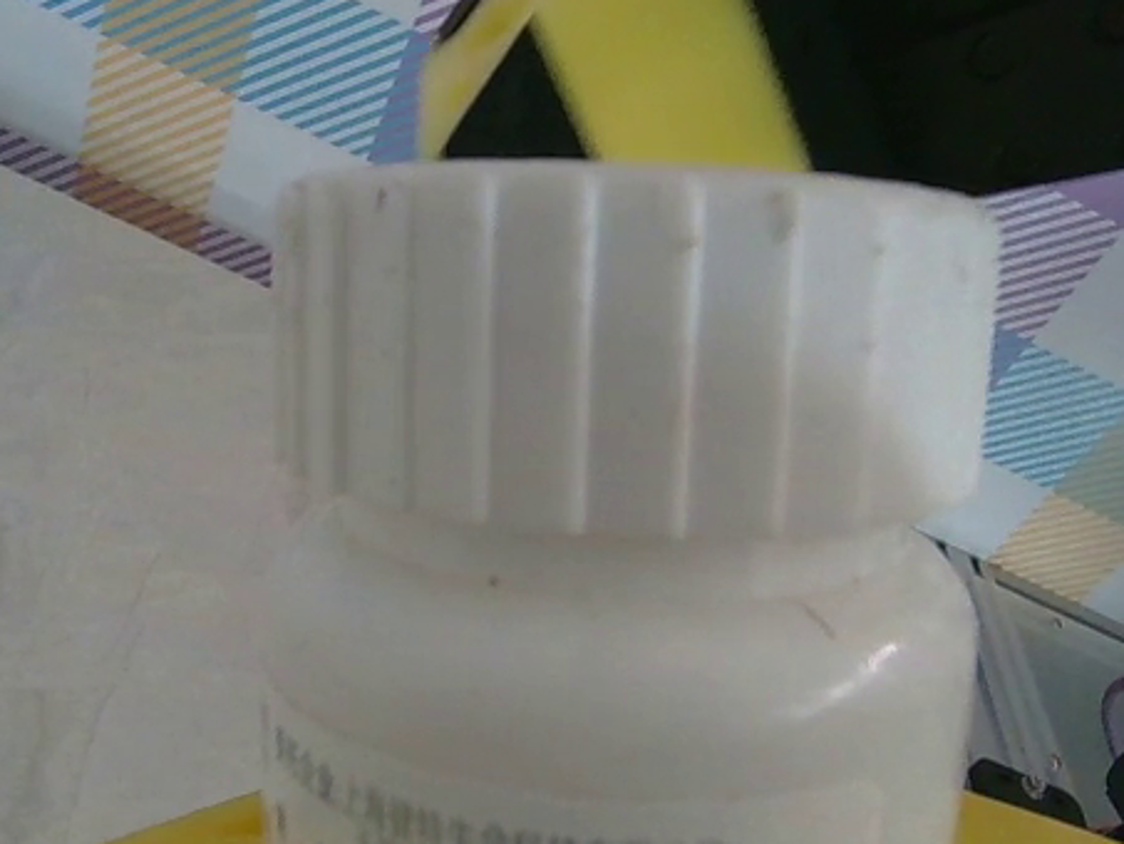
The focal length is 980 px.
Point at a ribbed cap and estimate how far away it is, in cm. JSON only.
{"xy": [529, 348], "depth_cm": 5.0}
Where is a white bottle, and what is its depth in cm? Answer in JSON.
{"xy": [624, 654], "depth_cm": 5.2}
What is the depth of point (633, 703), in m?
0.05
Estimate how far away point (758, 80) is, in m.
0.12
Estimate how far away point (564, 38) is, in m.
0.10
